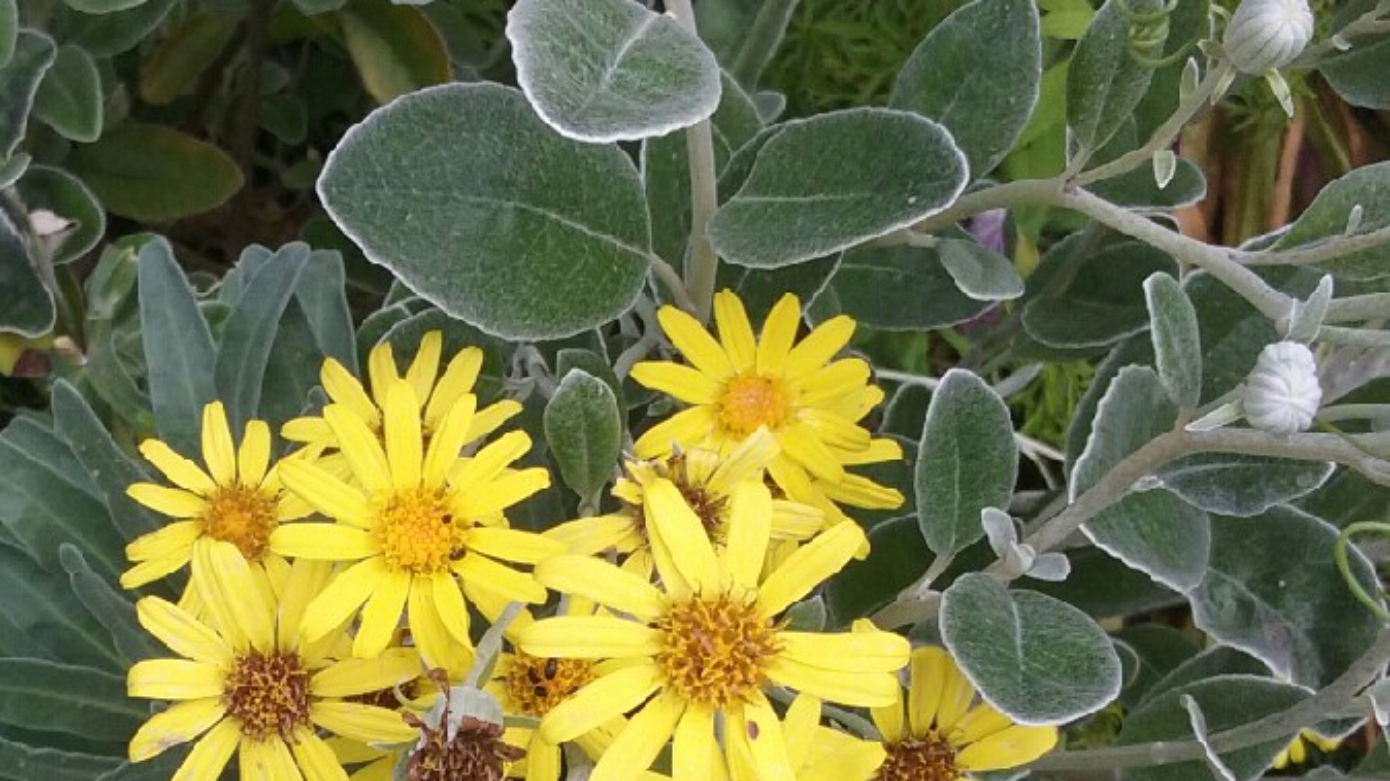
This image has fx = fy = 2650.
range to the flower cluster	0.22 m.
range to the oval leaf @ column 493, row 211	0.24 m.
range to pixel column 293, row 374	0.29 m.
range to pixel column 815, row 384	0.25 m.
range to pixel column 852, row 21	0.36 m.
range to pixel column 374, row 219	0.23 m.
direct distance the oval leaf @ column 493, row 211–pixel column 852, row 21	0.13 m.
